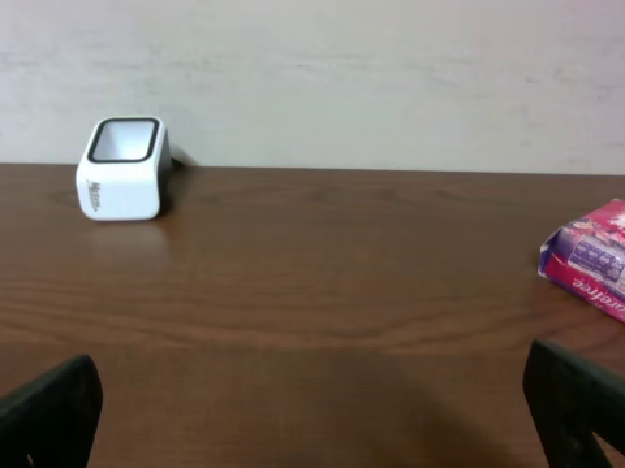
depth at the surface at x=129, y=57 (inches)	21.1
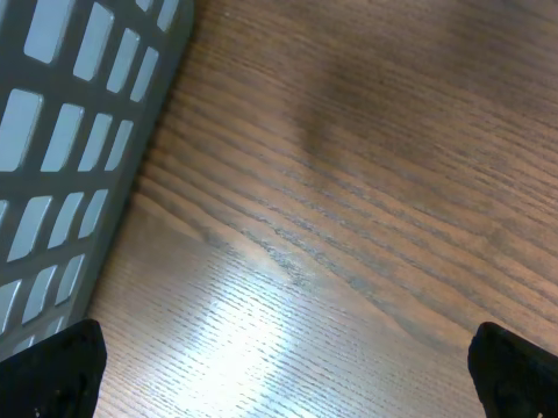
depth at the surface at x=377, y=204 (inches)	8.6
